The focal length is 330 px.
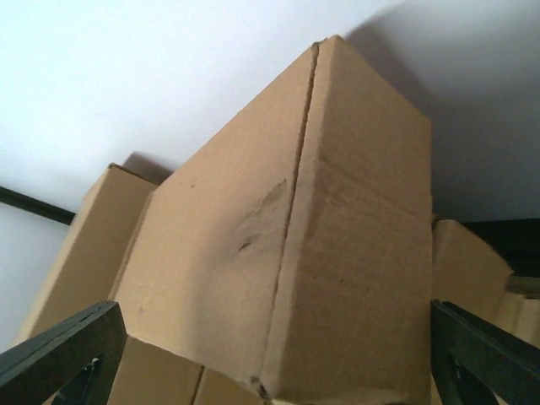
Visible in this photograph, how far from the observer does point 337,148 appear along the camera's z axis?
0.270ft

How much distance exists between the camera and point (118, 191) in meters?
0.247

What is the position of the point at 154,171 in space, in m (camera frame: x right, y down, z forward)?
(-0.102, -0.028, 0.296)

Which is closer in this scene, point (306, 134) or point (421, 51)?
point (306, 134)

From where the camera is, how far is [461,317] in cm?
7.9

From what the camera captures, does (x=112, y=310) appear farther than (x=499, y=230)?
No

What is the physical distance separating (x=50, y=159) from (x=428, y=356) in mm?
405

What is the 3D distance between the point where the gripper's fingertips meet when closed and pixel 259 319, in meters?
0.023

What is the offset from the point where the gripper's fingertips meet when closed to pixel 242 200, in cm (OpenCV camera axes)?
(-1.0, -3.5, 0.8)

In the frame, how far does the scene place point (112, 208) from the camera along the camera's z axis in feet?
0.796

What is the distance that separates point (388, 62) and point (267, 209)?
7.3cm

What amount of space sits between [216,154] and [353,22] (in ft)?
0.237

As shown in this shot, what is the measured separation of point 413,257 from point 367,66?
0.056 m

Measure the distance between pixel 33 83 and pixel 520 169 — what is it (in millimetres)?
275

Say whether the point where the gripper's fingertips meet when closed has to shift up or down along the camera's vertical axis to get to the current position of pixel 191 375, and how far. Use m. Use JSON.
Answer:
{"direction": "down", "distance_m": 0.099}

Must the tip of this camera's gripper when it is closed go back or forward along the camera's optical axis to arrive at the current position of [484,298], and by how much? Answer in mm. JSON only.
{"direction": "forward", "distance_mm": 21}

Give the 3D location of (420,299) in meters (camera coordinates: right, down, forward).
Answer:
(0.042, 0.027, 0.090)

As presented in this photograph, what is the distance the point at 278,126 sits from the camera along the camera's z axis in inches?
3.86

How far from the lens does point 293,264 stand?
0.071m

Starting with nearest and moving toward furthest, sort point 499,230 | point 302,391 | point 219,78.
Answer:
point 302,391 → point 219,78 → point 499,230

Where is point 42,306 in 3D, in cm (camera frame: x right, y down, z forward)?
(-14.9, 6.9, 21.5)

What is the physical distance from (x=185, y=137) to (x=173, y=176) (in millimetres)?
28

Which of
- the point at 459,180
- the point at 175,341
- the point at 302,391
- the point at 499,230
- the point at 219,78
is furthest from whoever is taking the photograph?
the point at 499,230

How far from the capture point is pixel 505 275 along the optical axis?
123mm

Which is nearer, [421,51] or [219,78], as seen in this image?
[421,51]

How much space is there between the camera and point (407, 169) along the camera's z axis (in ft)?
0.318

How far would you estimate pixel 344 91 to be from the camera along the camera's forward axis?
0.287 feet
